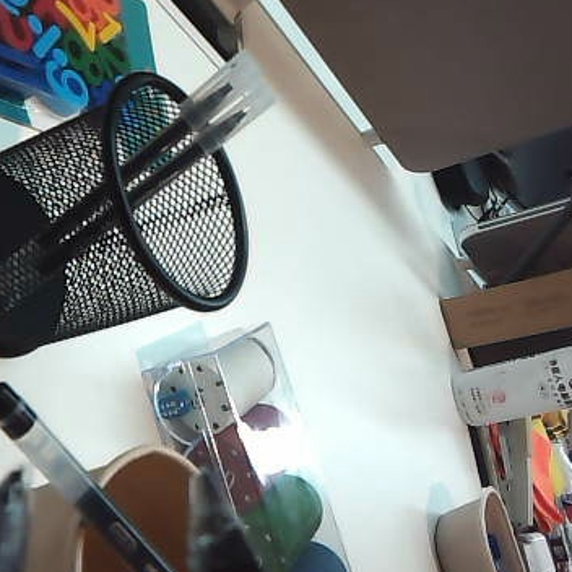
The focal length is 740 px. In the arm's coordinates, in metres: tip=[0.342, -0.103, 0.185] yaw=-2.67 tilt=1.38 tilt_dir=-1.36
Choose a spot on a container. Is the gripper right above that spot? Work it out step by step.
Container: at (77, 229)
Where the gripper would land: left of the picture
Offset right in the picture ≈ 0.056 m
Offset up in the picture ≈ 0.122 m
Picture right, in the arm's axes = (cos(yaw), sin(yaw)) = (cos(-2.67), sin(-2.67)) = (-0.891, -0.454)
Picture up, in the arm's axes = (-sin(yaw), cos(yaw)) = (0.454, -0.891)
Move = offset right × picture right + offset up × picture up = 0.056 × (-0.891, -0.454) + 0.122 × (0.454, -0.891) = (0.005, -0.134) m
New position = tip + move = (0.342, -0.103) + (0.005, -0.134) = (0.347, -0.237) m
Distance to move = √(0.005² + (-0.134)²) = 0.134 m
Lined up (within 0.02 m)? 0.134 ≥ 0.02, so no
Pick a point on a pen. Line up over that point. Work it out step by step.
Pen: at (52, 457)
Where the gripper would land: left of the picture
Offset right in the picture ≈ 0.041 m
Offset up in the picture ≈ 0.033 m
Picture right, in the arm's axes = (cos(yaw), sin(yaw)) = (cos(-2.67), sin(-2.67)) = (-0.891, -0.454)
Picture up, in the arm's axes = (-sin(yaw), cos(yaw)) = (0.454, -0.891)
Move = offset right × picture right + offset up × picture up = 0.041 × (-0.891, -0.454) + 0.033 × (0.454, -0.891) = (-0.022, -0.048) m
New position = tip + move = (0.342, -0.103) + (-0.022, -0.048) = (0.320, -0.151) m
Distance to move = √((-0.022)² + (-0.048)²) = 0.053 m
Lined up before the move (within 0.02 m)? 0.053 ≥ 0.02, so no
